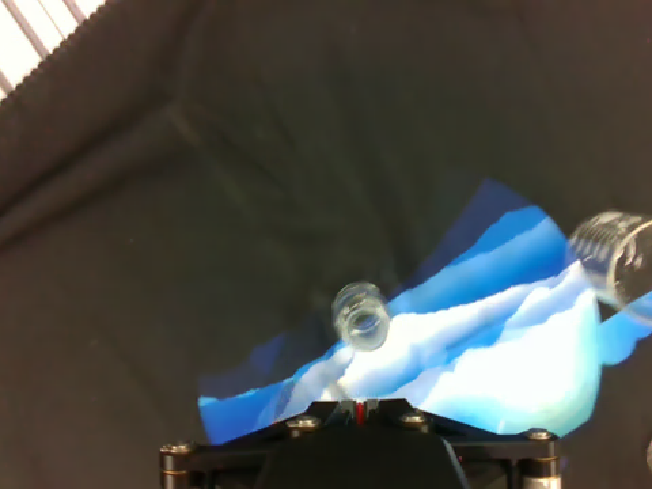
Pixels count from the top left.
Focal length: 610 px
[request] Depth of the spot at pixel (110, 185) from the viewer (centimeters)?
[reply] 52.3 centimeters
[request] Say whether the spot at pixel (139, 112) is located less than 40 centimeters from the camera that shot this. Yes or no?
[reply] no
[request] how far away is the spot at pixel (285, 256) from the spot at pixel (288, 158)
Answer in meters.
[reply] 0.084 meters
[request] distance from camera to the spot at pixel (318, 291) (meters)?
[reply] 0.538 meters
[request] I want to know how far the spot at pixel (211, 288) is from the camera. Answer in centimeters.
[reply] 53.5 centimeters
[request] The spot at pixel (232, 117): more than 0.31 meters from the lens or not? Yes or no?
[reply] yes
